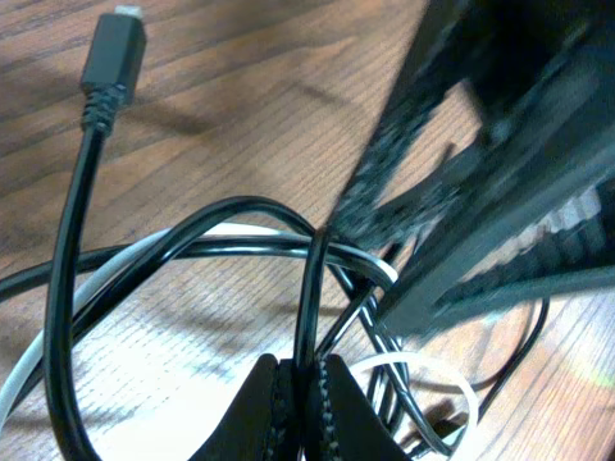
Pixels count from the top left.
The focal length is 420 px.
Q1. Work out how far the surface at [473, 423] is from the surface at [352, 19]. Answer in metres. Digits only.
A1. 0.25

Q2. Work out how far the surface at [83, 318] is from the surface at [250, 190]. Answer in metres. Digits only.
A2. 0.12

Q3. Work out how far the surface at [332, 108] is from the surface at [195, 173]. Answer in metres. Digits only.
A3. 0.09

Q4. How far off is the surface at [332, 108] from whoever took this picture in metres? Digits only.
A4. 0.23

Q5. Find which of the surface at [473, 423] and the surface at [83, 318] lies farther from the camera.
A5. surface at [473, 423]

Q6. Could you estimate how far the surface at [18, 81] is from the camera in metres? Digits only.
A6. 0.16

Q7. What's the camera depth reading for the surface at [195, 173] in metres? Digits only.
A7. 0.19

